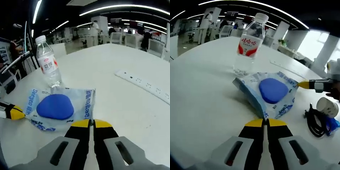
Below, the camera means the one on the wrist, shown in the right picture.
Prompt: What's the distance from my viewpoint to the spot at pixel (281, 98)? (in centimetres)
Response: 18.2 cm

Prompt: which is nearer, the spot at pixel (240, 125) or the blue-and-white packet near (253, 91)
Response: the spot at pixel (240, 125)

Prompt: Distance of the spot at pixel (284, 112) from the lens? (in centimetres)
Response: 15.5 cm

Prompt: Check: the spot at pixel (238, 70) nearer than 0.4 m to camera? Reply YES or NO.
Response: YES

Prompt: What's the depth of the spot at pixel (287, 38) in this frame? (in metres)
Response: 4.984 m

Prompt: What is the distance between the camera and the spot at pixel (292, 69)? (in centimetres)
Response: 46.1 cm

